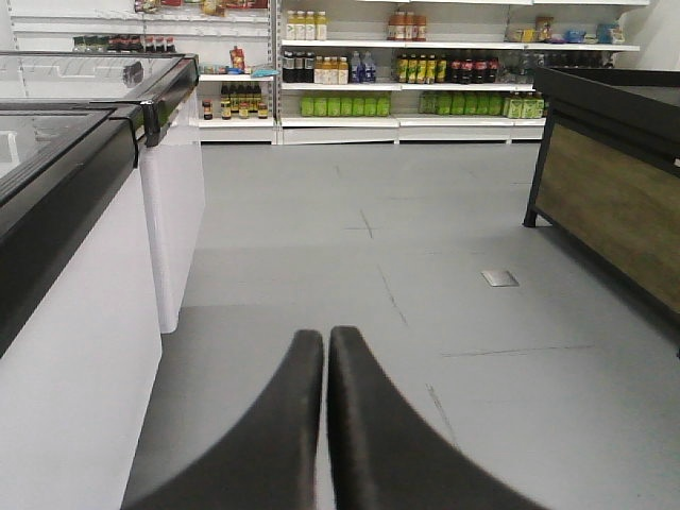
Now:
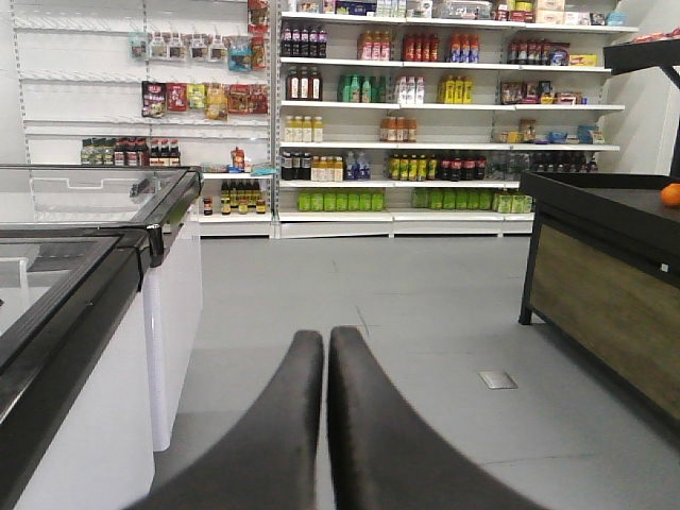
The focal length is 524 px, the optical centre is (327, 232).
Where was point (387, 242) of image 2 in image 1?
[392, 149]
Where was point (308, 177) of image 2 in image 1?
[311, 80]
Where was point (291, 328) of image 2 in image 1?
[295, 230]
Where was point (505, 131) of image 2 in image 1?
[520, 29]
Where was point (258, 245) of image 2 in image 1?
[261, 152]
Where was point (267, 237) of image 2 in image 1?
[269, 143]
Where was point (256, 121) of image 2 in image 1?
[256, 17]
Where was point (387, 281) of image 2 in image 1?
[391, 186]
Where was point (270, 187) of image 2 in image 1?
[271, 91]
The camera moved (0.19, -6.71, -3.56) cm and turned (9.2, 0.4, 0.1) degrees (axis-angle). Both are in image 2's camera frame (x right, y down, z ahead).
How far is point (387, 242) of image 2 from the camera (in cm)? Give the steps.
Same point in image 1: (392, 149)
Lens distortion: small
With the camera's turn undone = (392, 149) rotated by (-9.2, -0.4, -0.1) degrees = (387, 234)
Shift in y = 234 - 242 = -8 px, too small to triangulate
Depth ~ 391.5 cm
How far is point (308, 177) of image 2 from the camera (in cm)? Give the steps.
Same point in image 1: (311, 80)
Lens distortion: small
With the camera's turn undone = (311, 80) rotated by (-9.2, -0.4, -0.1) degrees = (308, 168)
Shift in y = 168 - 177 = -9 px, too small to triangulate
Depth ~ 400.9 cm
